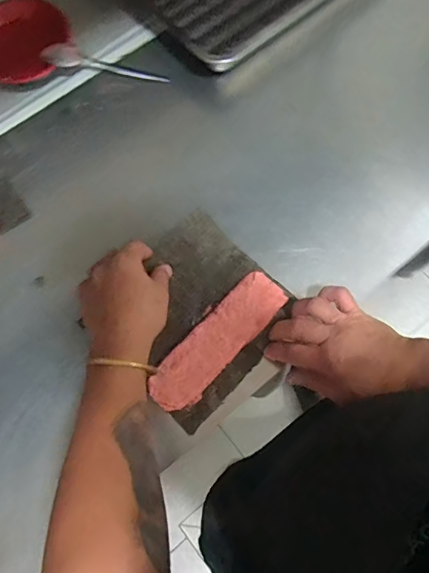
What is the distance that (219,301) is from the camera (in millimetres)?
535

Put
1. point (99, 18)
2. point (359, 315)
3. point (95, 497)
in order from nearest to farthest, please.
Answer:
point (95, 497) → point (359, 315) → point (99, 18)

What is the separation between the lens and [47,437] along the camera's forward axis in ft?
1.649

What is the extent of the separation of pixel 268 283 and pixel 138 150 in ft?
0.972

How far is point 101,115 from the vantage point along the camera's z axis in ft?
2.065

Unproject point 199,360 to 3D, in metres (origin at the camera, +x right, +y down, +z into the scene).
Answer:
(-0.017, 0.086, 0.509)

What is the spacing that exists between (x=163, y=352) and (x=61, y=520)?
0.227 meters

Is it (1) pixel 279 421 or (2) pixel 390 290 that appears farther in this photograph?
(2) pixel 390 290

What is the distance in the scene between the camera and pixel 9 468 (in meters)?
0.496

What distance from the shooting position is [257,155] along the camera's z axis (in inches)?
53.47

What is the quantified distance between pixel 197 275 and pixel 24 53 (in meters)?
0.392

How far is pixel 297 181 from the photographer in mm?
1380

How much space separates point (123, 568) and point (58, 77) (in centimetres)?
58.9

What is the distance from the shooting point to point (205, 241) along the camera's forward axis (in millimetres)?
549

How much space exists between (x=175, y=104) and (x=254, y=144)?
0.729m

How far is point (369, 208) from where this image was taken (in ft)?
4.532

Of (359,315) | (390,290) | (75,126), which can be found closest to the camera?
(359,315)

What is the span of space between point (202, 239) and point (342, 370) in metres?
0.227

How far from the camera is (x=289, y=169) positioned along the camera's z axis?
4.530 ft

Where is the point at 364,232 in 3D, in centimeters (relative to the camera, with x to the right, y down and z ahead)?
(46.9, -16.8, 138.6)

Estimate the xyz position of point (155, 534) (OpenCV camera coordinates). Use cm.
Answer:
(-4.2, 17.8, 31.7)

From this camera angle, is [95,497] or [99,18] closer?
[95,497]

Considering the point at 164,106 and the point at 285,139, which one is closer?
the point at 164,106
